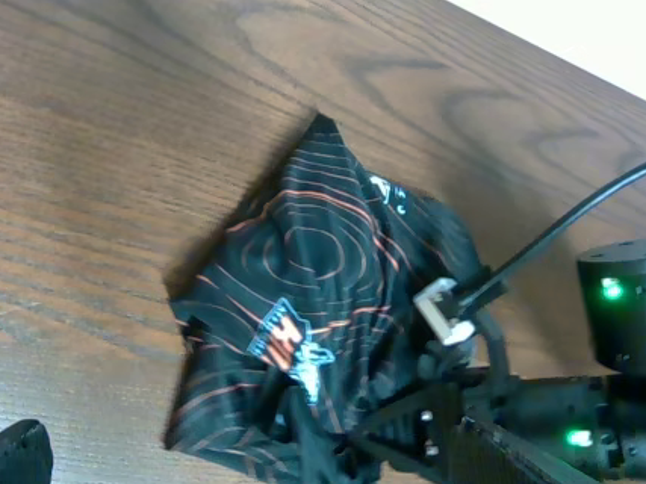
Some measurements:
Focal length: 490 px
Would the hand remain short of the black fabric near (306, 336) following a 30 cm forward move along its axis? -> No
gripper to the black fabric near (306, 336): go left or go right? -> Right
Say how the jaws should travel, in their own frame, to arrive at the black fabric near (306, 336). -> 3.5 cm to the right, then 10.7 cm down, then 19.7 cm forward
